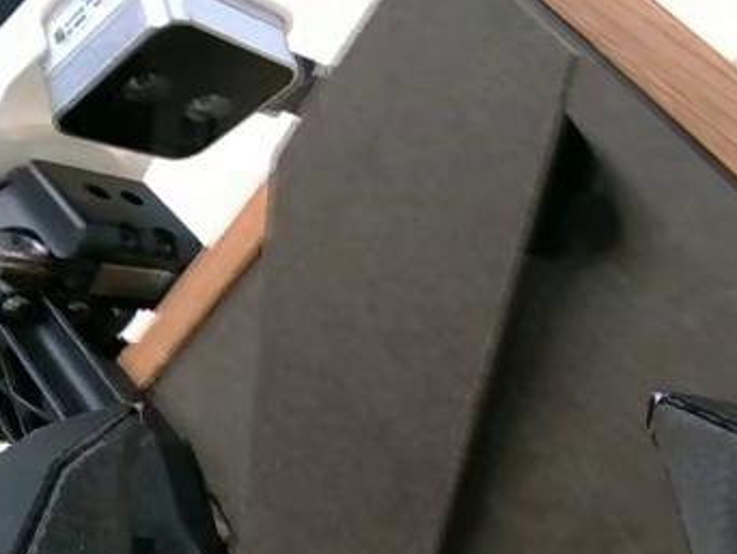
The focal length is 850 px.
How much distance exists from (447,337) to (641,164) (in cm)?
3.8

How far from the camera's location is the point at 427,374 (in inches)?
5.19

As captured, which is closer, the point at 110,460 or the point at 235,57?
the point at 110,460

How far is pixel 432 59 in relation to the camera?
13.4 centimetres

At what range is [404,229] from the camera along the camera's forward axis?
0.135m

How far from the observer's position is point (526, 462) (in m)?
0.130

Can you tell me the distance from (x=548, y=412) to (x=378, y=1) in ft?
0.229

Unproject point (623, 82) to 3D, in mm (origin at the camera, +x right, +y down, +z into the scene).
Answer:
(38, -29, 131)

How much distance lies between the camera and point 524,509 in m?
0.130

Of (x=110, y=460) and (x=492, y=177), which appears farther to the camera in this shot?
(x=492, y=177)

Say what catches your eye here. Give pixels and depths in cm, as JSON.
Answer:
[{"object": "dark back strut", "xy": [395, 408], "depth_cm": 13.4}]

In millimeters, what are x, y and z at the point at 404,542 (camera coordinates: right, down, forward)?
(6, 42, 133)

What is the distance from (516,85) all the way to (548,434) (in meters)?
0.052

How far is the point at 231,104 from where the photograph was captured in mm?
184

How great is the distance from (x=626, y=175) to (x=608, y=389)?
0.103 feet

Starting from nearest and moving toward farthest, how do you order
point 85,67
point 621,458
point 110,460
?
1. point 110,460
2. point 621,458
3. point 85,67

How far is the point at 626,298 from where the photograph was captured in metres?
0.125

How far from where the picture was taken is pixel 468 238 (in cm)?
12.9
